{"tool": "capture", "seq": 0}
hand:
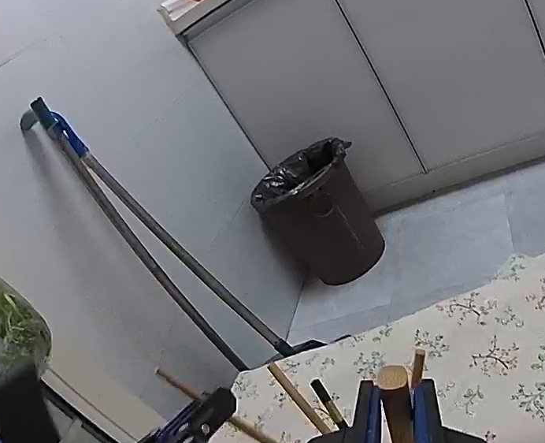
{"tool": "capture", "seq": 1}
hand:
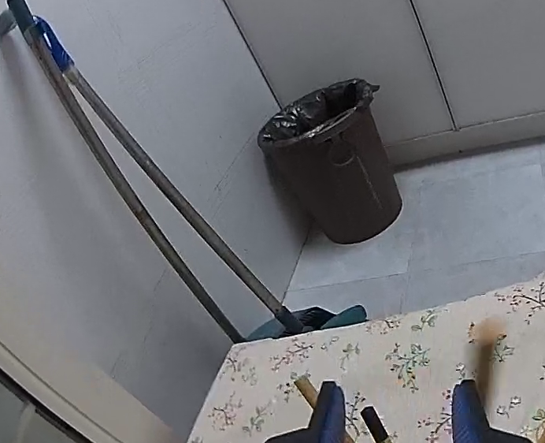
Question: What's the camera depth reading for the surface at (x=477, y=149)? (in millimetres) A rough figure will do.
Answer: 1118 mm

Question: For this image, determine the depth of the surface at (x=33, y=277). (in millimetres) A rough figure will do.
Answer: 589 mm

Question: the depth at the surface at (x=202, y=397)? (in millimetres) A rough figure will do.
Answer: 800 mm

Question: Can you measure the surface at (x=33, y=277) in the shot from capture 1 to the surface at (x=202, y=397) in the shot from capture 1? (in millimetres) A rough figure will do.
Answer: 369 mm

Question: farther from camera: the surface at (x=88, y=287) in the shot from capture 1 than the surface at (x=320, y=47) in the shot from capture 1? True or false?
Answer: false

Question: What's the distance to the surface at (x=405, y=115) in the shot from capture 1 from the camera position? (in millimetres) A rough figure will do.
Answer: 1128 mm

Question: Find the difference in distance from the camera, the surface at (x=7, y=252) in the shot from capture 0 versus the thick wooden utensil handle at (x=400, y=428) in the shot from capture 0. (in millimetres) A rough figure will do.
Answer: 569 mm

